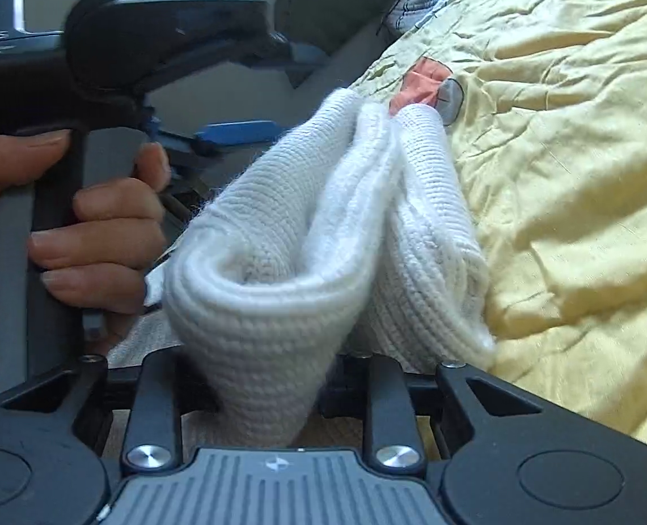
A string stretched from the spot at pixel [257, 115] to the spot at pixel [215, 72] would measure 21.9 cm.
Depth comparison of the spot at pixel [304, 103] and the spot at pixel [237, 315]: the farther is the spot at pixel [304, 103].
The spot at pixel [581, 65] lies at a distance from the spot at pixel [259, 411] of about 22.8 cm.
